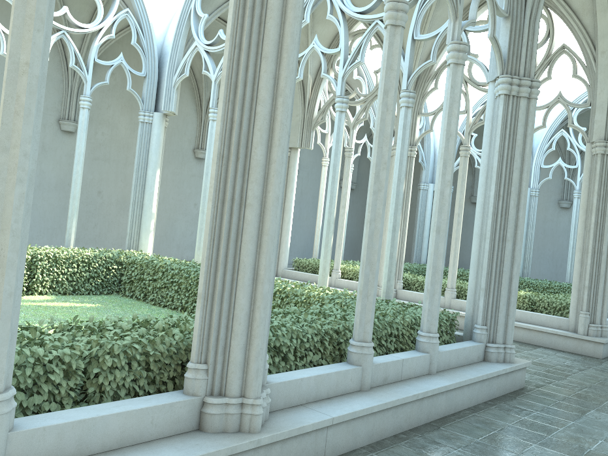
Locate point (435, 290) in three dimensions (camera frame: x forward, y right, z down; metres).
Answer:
(6.44, 1.46, 0.69)

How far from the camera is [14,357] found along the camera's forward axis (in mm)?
3124

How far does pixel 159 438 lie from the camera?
12.4 ft

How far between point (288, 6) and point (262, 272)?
1893 millimetres

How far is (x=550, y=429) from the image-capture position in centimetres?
603

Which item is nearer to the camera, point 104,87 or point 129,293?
point 129,293

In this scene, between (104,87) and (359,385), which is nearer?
(359,385)

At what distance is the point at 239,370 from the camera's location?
4070 millimetres

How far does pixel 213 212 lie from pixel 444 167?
3.29 meters

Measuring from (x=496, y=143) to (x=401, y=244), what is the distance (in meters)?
6.71

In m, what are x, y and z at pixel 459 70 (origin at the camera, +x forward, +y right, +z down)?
(6.44, 1.74, -1.76)

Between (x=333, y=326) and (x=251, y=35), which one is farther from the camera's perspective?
(x=333, y=326)

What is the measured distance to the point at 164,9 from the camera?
1424 cm

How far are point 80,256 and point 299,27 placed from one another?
847 centimetres

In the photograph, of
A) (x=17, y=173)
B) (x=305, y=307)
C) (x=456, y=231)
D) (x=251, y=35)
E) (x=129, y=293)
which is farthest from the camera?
(x=456, y=231)

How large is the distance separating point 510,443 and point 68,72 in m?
14.7

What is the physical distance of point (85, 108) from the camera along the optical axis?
39.5 feet

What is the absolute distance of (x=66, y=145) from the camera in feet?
52.9

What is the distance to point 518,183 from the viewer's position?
296 inches

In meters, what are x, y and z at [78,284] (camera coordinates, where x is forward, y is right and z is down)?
(11.16, -4.33, 1.08)

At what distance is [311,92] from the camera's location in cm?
1624

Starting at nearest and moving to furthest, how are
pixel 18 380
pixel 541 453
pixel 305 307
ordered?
1. pixel 18 380
2. pixel 541 453
3. pixel 305 307

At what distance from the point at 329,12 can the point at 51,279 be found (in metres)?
6.97
